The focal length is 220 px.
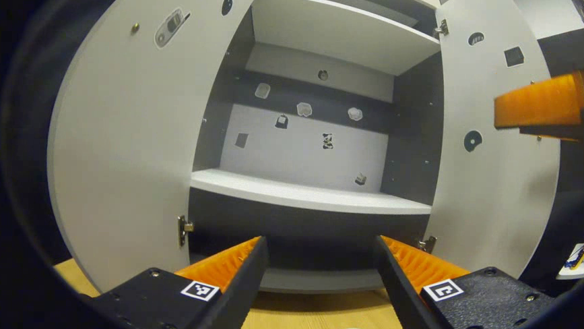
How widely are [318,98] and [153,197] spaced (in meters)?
0.544

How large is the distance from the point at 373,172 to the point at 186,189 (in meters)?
0.554

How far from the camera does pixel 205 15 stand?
193 mm

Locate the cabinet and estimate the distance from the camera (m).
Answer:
(325, 93), 0.615 m

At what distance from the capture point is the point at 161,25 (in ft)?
0.426

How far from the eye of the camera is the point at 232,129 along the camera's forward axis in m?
0.608

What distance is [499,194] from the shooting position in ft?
0.718

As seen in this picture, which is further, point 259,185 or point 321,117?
point 321,117

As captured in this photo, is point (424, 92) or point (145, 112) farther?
point (424, 92)

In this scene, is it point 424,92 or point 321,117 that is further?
point 321,117

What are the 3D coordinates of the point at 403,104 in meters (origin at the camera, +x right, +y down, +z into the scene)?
(0.340, -0.201, 0.568)

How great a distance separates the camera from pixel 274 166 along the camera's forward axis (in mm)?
635

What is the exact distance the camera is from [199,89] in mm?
275

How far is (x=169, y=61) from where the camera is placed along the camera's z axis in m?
0.174

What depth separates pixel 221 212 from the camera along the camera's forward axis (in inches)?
23.57

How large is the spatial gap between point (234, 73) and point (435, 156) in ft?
1.791

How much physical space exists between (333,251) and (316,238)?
0.070 meters

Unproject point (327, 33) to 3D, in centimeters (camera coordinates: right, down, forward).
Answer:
(8.5, -39.5, 46.9)

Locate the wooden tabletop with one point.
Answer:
[298, 321]
